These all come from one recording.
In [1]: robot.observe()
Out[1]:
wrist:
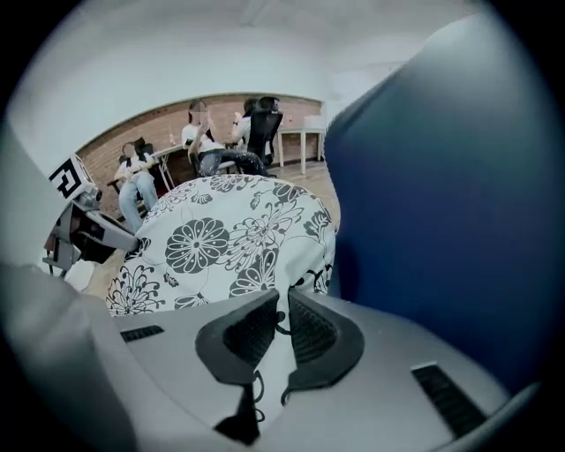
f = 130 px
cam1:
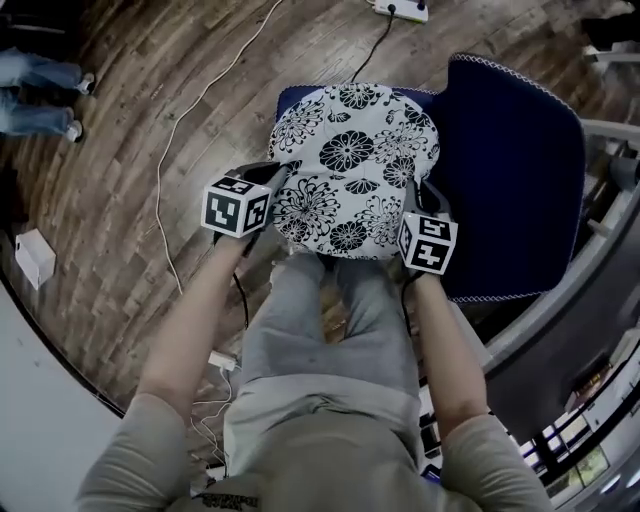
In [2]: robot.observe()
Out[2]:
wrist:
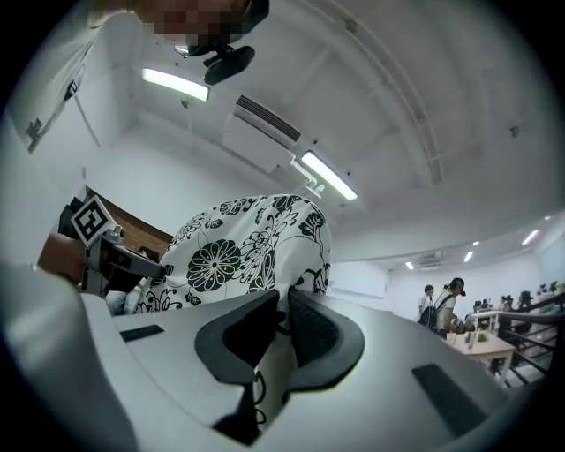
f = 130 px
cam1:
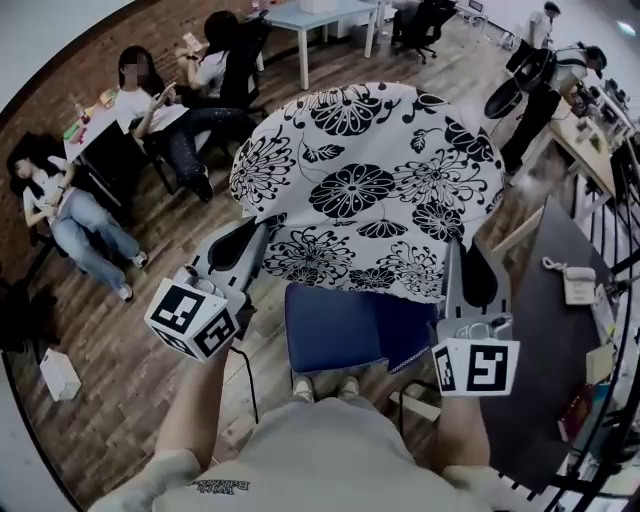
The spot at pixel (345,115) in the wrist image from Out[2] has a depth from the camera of 1.54 meters.
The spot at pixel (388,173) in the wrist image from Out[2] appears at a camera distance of 2.07 meters.
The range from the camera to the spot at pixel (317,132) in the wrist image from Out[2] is 1.89 meters.
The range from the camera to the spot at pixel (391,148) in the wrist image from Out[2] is 1.70 meters.
